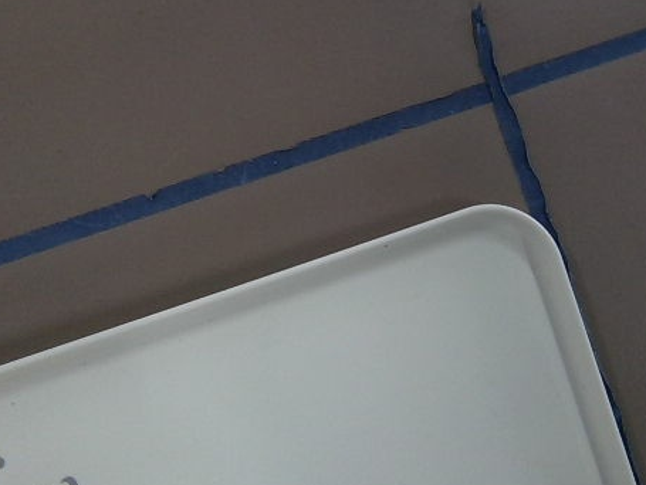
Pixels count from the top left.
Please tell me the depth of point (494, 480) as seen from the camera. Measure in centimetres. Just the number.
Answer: 29.9
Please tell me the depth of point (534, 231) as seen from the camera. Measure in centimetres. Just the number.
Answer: 29.7
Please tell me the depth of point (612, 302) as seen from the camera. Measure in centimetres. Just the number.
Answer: 30.8
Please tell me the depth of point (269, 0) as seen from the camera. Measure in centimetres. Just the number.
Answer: 30.2
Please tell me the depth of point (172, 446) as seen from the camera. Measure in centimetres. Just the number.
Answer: 29.1
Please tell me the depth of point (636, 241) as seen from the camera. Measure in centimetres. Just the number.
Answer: 31.0
